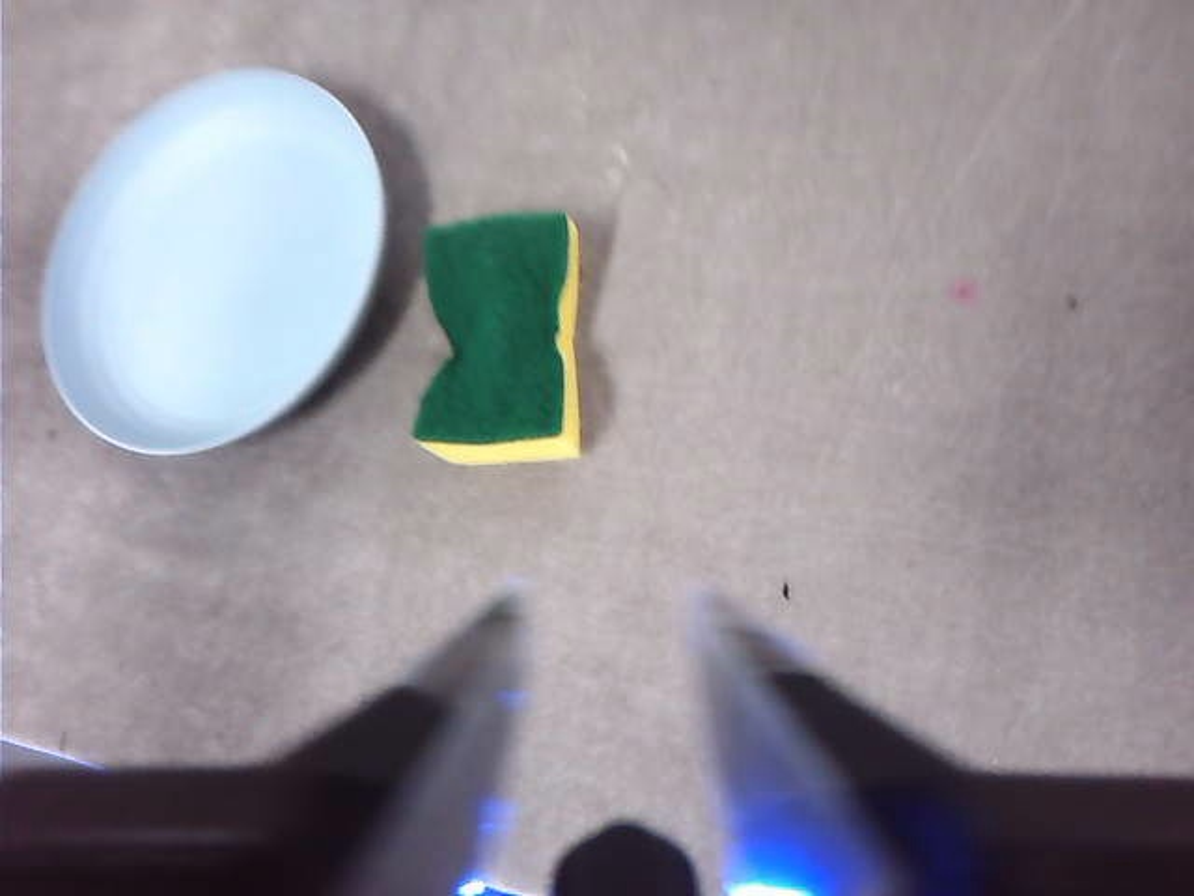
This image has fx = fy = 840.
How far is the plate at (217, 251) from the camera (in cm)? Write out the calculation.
True size ≈ 19.7 cm
Opposite edges: (118, 443), (310, 82)
Size in pixels = √((310 - 118)² + (443 - 82)²) = 409 px
Depth = focal length · true size / size in pixels = 840 · 19.7 / 409 = 40.5 cm
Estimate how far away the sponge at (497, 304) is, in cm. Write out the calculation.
True size ≈ 10.4 cm
Opposite edges: (497, 215), (497, 461)
Size in pixels = 461 - 215 = 246 px
Depth = focal length · true size / size in pixels = 840 · 10.4 / 246 = 35.5 cm
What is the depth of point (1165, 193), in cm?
30.8
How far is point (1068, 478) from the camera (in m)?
0.30
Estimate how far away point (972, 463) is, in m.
0.31
